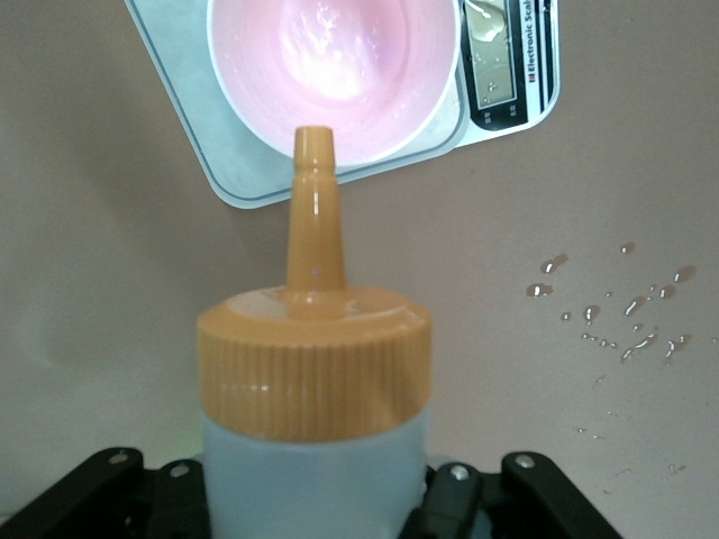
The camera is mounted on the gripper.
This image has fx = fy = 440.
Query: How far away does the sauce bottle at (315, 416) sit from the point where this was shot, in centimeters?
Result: The camera is 7.8cm from the sauce bottle at (315, 416).
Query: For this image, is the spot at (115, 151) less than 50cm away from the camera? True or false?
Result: True.
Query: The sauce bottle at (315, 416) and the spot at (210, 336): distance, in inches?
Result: Close to 1.0in.
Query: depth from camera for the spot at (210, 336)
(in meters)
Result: The spot at (210, 336) sits about 0.083m away.
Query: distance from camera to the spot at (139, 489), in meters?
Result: The camera is 0.103m from the spot at (139, 489).
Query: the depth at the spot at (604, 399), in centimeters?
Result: Around 38.6cm.
